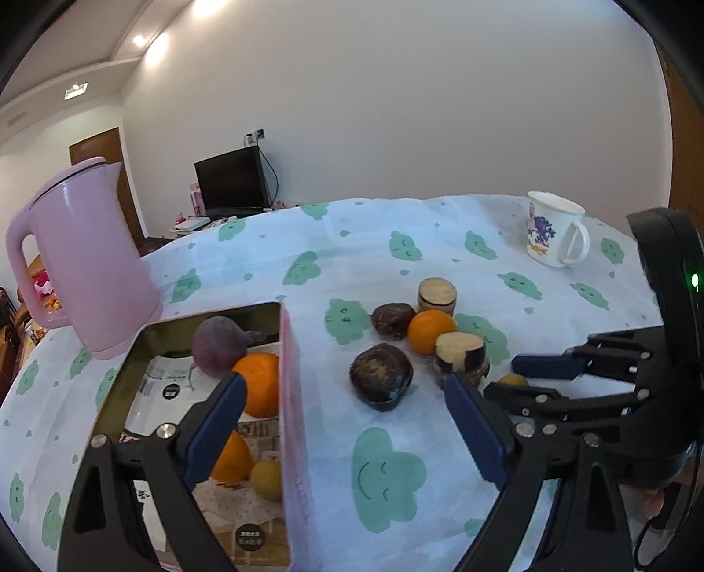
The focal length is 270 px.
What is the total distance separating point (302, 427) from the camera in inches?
6.38

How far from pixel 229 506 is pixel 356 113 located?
1.545 meters

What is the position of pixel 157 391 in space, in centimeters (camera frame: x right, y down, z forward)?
(-16.9, 8.2, 19.0)

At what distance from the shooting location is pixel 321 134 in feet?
4.364

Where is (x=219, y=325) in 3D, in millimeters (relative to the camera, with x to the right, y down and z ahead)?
(-97, 19, 192)

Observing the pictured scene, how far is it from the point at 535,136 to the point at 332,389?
1.349m

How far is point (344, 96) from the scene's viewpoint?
44.85 inches

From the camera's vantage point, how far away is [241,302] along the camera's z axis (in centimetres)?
30.7

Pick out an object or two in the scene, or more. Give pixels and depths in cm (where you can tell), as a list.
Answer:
- pink kettle (84, 260)
- white printed mug (555, 229): 28.4 cm
- yellow fruit (266, 480): 11.7 cm
- purple fruit (218, 346): 18.3 cm
- pink tin box (293, 418)

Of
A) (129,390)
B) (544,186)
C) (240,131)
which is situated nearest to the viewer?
(129,390)

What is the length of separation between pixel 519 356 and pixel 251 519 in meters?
0.212

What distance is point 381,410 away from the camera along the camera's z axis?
0.562 ft

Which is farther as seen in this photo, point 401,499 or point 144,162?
point 144,162

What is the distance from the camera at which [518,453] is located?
0.189 feet

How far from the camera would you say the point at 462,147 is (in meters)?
1.041

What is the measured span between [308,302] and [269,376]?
13.9cm

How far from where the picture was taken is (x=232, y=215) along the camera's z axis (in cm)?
181.5

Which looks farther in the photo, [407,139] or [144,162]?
[144,162]
